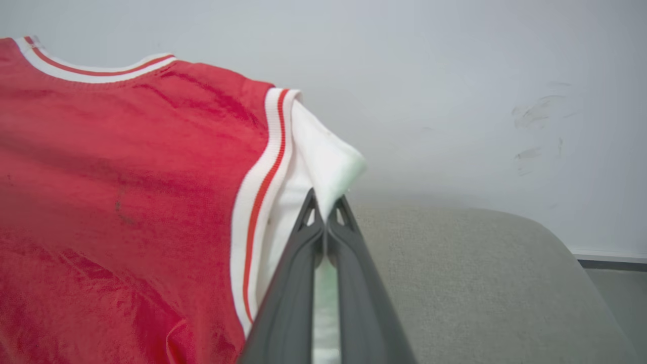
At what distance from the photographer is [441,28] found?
396 millimetres

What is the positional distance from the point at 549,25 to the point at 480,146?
229 millimetres

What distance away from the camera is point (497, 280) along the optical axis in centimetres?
30.7

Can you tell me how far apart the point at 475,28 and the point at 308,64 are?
0.286m

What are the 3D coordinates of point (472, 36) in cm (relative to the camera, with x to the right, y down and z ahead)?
(24.8, -23.7, 39.6)

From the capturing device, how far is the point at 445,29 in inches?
15.55

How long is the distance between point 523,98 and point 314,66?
39.3 cm

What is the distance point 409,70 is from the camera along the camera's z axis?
44.2cm

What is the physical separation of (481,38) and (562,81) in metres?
0.173

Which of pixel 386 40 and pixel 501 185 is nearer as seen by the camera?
pixel 386 40

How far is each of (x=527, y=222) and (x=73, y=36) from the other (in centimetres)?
94.0

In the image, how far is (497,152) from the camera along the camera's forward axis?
51.3cm

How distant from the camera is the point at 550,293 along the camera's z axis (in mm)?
292

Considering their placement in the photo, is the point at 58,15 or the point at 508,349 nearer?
the point at 508,349

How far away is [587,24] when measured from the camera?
1.170 feet

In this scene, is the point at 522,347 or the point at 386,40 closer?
the point at 522,347

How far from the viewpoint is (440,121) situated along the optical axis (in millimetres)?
491

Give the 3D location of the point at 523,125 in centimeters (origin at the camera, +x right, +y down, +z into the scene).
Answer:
(39.6, -10.7, 47.0)

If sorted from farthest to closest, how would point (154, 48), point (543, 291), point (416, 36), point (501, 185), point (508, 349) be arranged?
point (501, 185) → point (154, 48) → point (416, 36) → point (543, 291) → point (508, 349)

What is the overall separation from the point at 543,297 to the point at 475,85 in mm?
352

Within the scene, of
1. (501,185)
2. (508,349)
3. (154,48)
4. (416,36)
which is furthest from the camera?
(501,185)

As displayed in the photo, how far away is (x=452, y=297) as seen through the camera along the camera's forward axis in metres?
0.290

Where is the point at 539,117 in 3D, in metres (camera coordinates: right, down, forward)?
(0.417, -0.119, 0.457)
